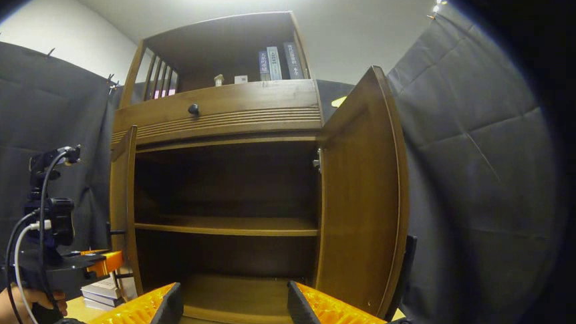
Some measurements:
### What's the camera's distance to the point at column 90, row 162 (cm)? Round it.
about 82 cm

### What's the camera depth reading for the knob @ column 193, row 109 (cm)? Round it.
about 46 cm

### camera to the wooden shoe cabinet @ column 221, row 114 distance pls
[cm] Round it.
about 47 cm

### closest to cam between the point at column 385, row 246 and the point at column 348, row 262?
the point at column 385, row 246

### Of the point at column 206, row 170 and the point at column 198, row 228, which is a longer way from the camera?
the point at column 206, row 170

### Camera distance of the point at column 154, row 199 (cm)? Round it.
about 63 cm

